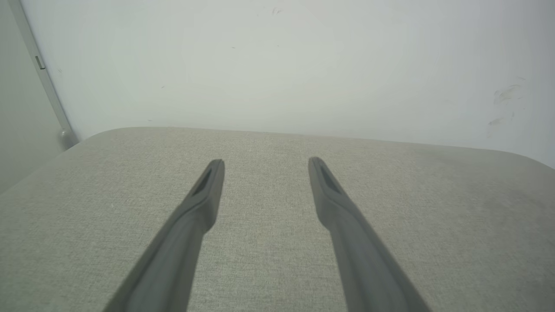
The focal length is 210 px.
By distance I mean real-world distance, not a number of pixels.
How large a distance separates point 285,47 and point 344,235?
57.9cm

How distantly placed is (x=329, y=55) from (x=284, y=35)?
133mm

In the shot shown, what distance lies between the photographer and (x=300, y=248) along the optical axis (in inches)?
9.15

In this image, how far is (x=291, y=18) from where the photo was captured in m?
0.530

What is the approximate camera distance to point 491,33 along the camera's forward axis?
54.4cm

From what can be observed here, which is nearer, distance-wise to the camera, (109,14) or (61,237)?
(61,237)

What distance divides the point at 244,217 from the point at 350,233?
0.702ft

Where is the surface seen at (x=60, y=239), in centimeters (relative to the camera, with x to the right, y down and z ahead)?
(-23.7, 10.0, 21.9)

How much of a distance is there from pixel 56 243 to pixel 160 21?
1.764ft

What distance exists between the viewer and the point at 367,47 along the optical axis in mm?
564

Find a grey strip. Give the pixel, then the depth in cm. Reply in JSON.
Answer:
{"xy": [44, 82], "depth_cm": 59.2}

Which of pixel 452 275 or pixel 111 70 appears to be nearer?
pixel 452 275

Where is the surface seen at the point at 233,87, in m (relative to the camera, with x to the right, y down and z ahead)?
(-0.124, -0.178, 0.616)

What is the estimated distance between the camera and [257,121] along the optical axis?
0.668 m

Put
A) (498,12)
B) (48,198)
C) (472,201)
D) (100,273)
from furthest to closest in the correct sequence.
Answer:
1. (498,12)
2. (472,201)
3. (48,198)
4. (100,273)

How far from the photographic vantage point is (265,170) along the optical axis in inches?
13.67

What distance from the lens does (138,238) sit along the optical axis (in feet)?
0.744

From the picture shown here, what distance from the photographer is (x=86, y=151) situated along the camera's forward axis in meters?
0.380
